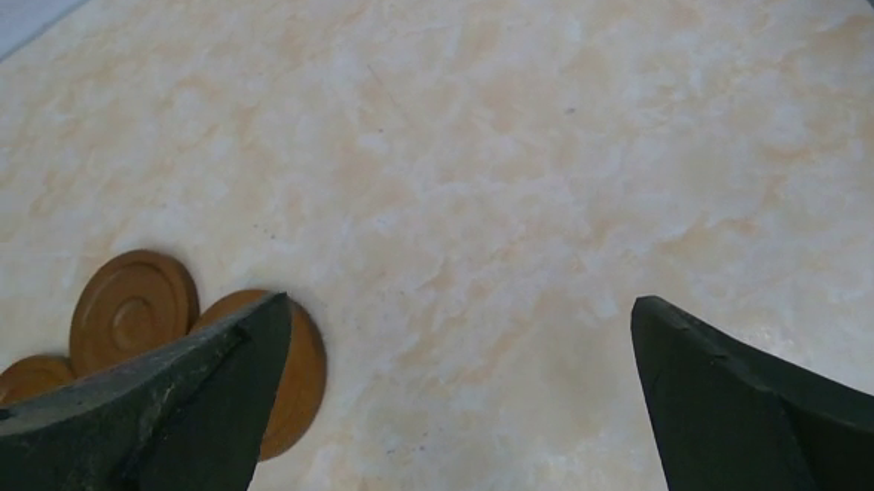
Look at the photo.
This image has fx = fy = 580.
How far are the gripper fingertips from the dark wooden coaster seen at <137, 307>, in cm? Tell me briefly.
The distance separating the dark wooden coaster seen at <137, 307> from the fingertips is 36.3 centimetres.
